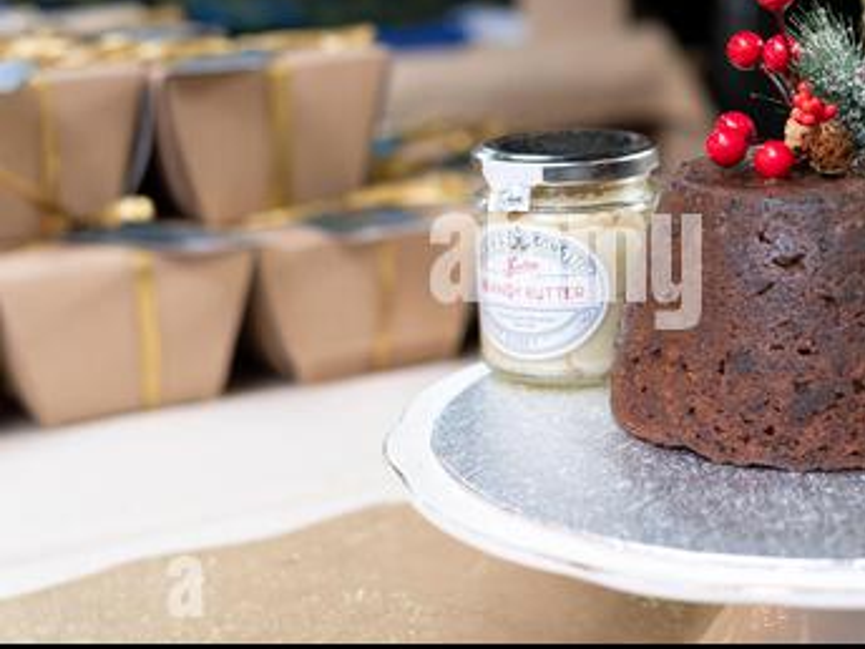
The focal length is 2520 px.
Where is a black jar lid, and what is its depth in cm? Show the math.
Position in the image: (567, 157)
Opposite edges: (476, 159), (655, 154)
Size in pixels = sqrt((655 - 476)^2 + (159 - 154)^2) = 179 px
Physical size: about 6.7 cm
Depth = focal length * physical size / size in pixels = 2520 * 6.7 / 179 = 94.3 cm
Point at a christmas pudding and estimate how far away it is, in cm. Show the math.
Position in the image: (828, 280)
Opposite edges: (813, 466), (843, 23)
Size in pixels = sqrt((843 - 813)^2 + (466 - 23)^2) = 444 px
Physical size: about 15.0 cm
Depth = focal length * physical size / size in pixels = 2520 * 15.0 / 444 = 85.1 cm
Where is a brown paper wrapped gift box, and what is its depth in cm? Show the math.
Position in the image: (267, 129)
Opposite edges: (159, 154), (383, 99)
Size in pixels = sqrt((383 - 159)^2 + (154 - 99)^2) = 231 px
Physical size: about 12.0 cm
Depth = focal length * physical size / size in pixels = 2520 * 12.0 / 231 = 130.9 cm
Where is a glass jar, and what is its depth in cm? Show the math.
Position in the image: (561, 250)
Opposite edges: (539, 383), (582, 132)
Size in pixels = sqrt((582 - 539)^2 + (383 - 132)^2) = 255 px
Physical size: about 9.4 cm
Depth = focal length * physical size / size in pixels = 2520 * 9.4 / 255 = 92.9 cm
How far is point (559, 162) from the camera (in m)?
0.932
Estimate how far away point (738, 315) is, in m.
0.850
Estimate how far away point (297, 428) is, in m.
1.240
